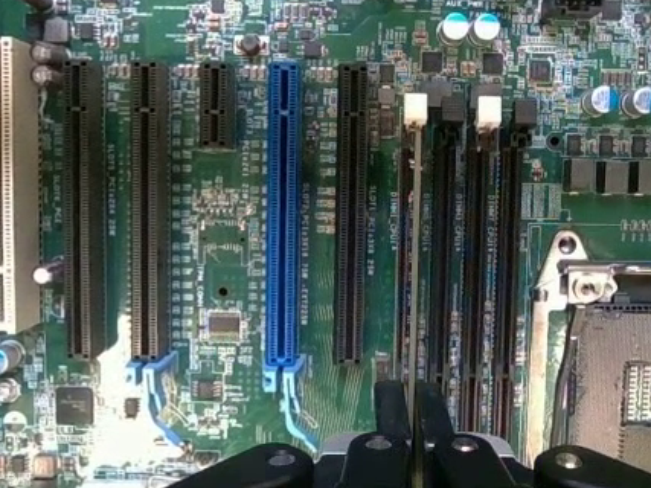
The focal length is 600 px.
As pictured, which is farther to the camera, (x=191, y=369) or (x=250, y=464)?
(x=191, y=369)

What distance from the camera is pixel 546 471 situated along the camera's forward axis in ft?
0.333

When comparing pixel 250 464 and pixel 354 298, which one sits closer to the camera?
pixel 250 464

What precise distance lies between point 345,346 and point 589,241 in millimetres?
82

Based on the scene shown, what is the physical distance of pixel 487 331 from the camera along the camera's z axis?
0.185 m

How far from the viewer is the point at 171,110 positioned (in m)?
0.186

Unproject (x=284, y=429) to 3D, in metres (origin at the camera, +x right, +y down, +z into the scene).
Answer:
(-0.013, 0.059, 0.194)

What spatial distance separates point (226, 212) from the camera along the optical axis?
0.619 feet

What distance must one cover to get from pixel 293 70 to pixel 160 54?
4.4cm

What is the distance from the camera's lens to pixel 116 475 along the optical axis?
198 mm

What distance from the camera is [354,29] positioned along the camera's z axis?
0.181m

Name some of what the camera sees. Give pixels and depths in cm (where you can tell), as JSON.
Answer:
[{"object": "ram", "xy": [409, 305]}, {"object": "motherboard", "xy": [243, 260], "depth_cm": 19.0}]

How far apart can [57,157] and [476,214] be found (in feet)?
0.429

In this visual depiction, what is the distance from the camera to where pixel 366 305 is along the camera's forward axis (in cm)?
18.9

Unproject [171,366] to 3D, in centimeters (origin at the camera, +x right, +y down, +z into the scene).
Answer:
(-4.8, 3.8, 19.1)

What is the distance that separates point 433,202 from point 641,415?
3.74 inches

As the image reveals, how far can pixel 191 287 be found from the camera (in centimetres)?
19.1
